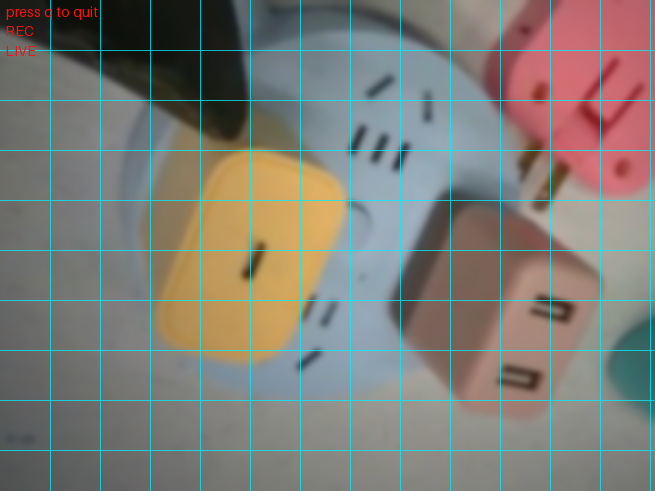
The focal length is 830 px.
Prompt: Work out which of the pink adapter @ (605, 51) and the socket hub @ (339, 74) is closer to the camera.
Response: socket hub

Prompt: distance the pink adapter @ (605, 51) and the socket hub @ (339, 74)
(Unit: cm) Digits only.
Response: 8.2

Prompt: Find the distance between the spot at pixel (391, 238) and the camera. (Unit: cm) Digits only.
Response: 21.3

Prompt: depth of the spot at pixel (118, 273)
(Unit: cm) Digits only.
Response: 22.9

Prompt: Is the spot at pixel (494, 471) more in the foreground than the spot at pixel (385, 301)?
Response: no

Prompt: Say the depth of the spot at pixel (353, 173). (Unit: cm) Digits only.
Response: 20.3

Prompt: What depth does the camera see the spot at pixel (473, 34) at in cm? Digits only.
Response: 22.7

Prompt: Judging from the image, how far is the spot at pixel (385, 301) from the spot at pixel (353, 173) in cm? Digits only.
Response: 3.8

